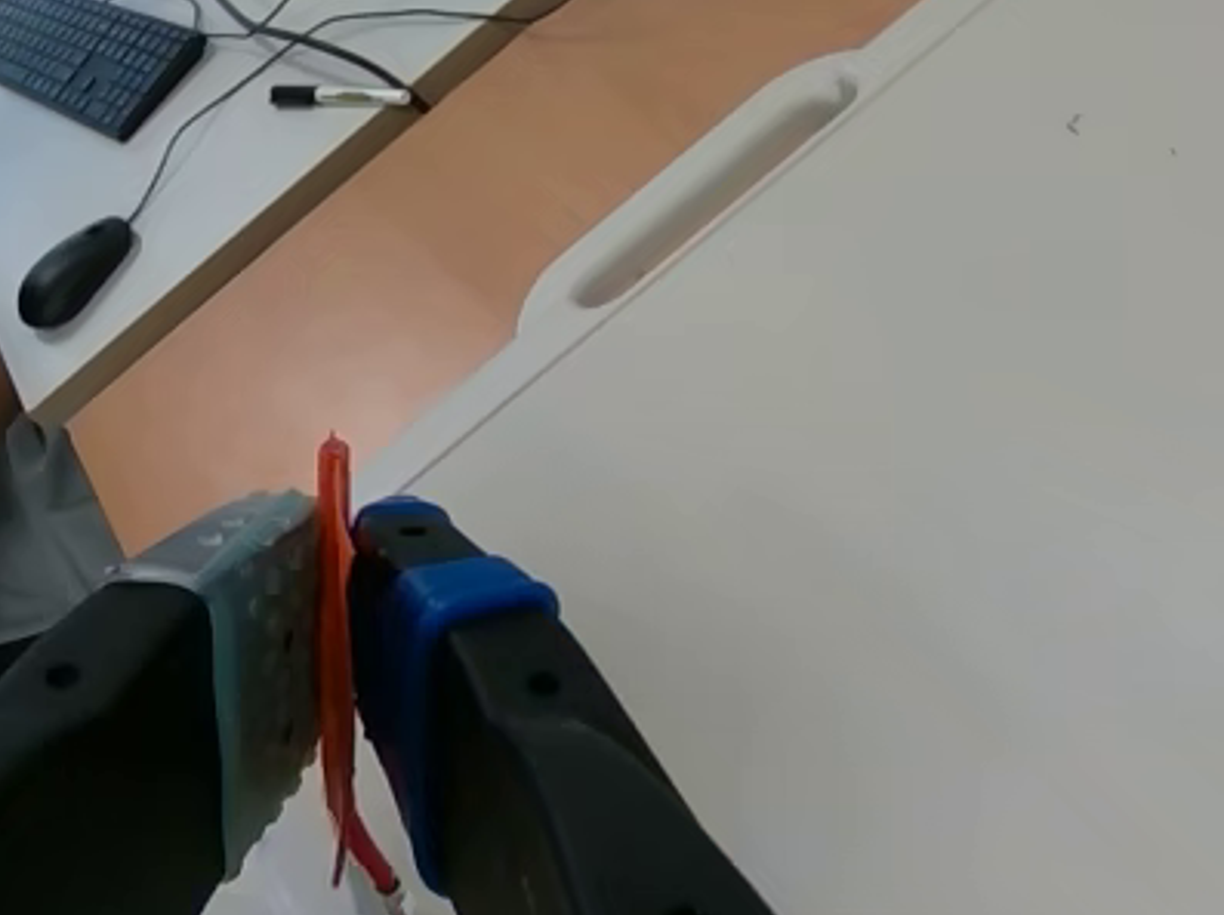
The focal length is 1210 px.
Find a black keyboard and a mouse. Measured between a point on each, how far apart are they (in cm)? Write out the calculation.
Black keyboard: at (90, 60), depth ≈ 105.9 cm
Mouse: at (84, 260), depth ≈ 87.9 cm
Gap in the image plane ≈ 22.2 cm
Depth gap = 105.9 - 87.9 = 18.0 cm
Straight-line distance = √(gap in the image plane² + depth gap²) = √(22.2² + 18.0²) = 28.6 cm
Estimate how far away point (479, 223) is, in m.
0.738
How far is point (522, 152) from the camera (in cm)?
75.5
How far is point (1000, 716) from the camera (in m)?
0.246
